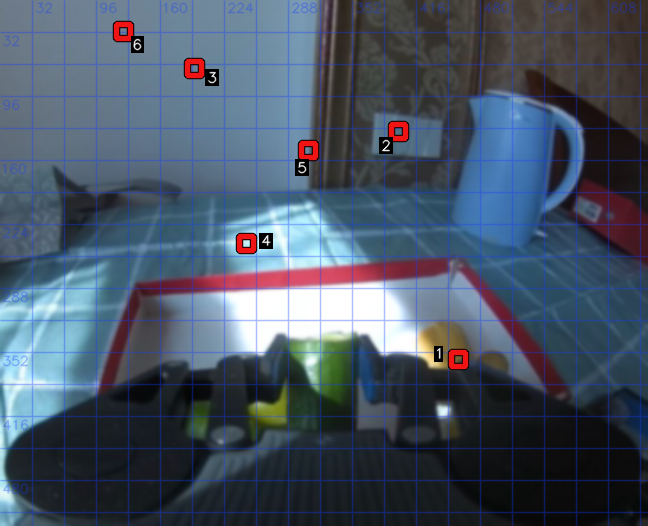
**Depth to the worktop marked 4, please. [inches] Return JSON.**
{"result_in": 15.6}

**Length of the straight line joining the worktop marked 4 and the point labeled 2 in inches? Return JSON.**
{"result_in": 17.1}

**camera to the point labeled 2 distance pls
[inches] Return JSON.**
{"result_in": 25.2}

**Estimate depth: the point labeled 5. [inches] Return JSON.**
{"result_in": 24.3}

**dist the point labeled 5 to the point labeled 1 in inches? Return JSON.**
{"result_in": 20.0}

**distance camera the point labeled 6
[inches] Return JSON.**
{"result_in": 16.7}

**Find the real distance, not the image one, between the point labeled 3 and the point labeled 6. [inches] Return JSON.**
{"result_in": 7.4}

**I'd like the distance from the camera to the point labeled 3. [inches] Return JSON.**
{"result_in": 20.1}

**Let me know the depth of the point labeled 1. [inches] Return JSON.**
{"result_in": 8.6}

